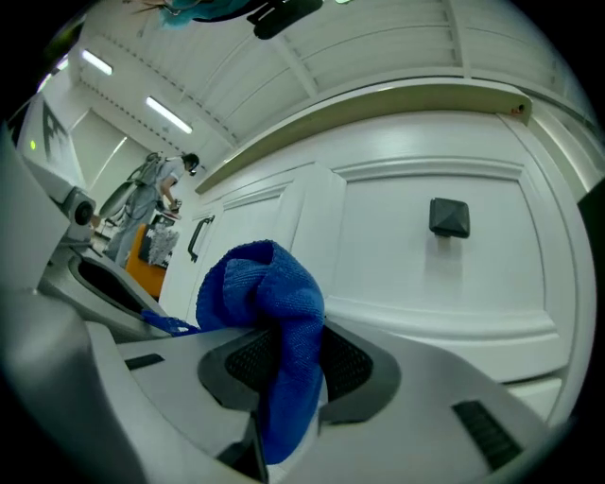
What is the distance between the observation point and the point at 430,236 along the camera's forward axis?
3.66 inches

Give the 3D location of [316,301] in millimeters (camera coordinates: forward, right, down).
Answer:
(86, 8, 34)

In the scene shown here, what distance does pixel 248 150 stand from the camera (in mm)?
308

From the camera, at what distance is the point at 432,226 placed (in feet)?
0.264

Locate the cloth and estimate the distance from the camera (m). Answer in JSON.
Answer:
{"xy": [268, 311], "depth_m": 0.078}

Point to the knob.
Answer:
(448, 216)

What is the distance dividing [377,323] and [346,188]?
0.134 m

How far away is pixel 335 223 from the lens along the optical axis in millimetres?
138

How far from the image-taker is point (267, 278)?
0.079 meters

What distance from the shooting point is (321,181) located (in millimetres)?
166

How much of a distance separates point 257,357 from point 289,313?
0.101 feet

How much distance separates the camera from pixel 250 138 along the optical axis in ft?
7.494

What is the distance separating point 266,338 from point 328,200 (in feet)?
0.454

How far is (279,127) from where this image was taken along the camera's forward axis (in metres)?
0.242

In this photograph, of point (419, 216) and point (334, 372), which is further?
point (419, 216)

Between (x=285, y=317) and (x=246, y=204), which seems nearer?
(x=285, y=317)

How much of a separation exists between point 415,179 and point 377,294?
11.7 cm

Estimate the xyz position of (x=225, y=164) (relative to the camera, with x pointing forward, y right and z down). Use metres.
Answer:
(0.373, -0.239, -0.254)

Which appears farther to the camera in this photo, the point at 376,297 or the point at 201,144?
the point at 201,144
